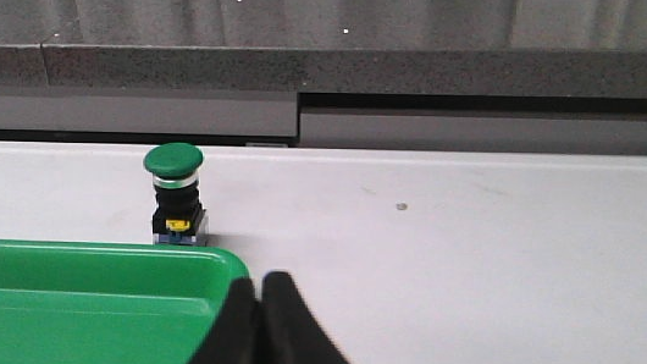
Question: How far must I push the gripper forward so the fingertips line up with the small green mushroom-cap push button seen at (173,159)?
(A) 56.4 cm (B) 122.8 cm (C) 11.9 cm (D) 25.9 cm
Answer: (D)

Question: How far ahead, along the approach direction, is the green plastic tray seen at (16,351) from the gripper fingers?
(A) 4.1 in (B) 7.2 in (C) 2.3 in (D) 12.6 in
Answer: (B)

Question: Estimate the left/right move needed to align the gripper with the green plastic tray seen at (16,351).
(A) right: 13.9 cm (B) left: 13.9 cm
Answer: (B)

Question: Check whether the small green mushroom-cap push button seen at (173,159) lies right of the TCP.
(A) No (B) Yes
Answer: (A)

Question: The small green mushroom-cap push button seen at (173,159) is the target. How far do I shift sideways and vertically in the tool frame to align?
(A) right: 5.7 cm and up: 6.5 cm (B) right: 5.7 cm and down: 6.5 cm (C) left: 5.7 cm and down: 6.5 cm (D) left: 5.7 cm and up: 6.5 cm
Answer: (C)

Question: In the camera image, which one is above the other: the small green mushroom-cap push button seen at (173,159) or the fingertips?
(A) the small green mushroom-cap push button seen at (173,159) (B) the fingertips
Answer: (A)

